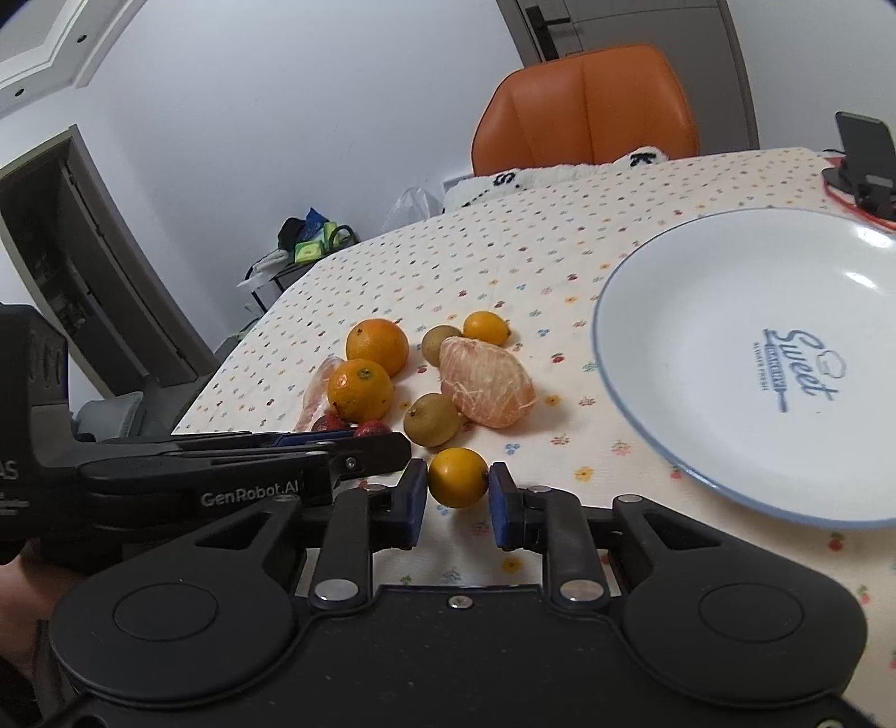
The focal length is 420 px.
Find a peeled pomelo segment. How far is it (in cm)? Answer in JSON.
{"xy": [483, 377], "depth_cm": 19.8}
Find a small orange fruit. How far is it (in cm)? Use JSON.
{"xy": [359, 387], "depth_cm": 22.9}
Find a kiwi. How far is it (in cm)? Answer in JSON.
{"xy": [430, 420], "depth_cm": 20.0}
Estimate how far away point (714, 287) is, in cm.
19.9
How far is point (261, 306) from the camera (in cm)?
207.3
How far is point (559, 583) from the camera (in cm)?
6.0
